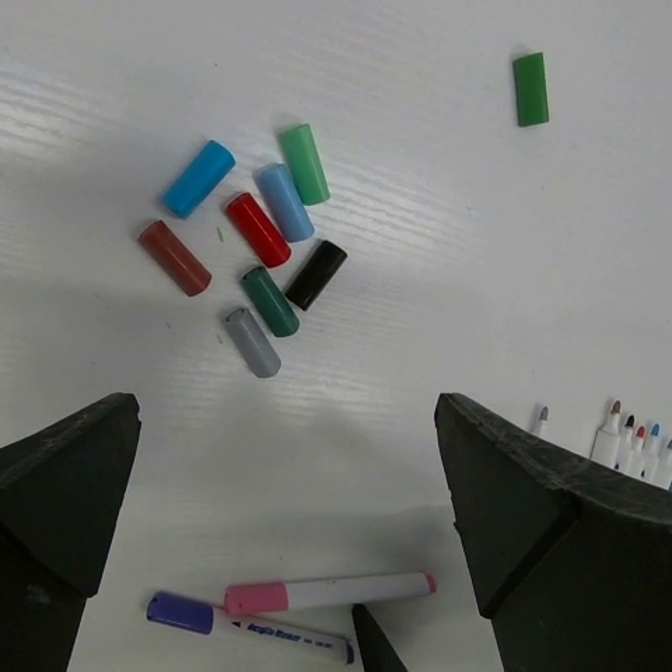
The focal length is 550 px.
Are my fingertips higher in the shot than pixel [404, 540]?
yes
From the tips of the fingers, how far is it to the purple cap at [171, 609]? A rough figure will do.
roughly 0.16 m
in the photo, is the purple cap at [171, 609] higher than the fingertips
no
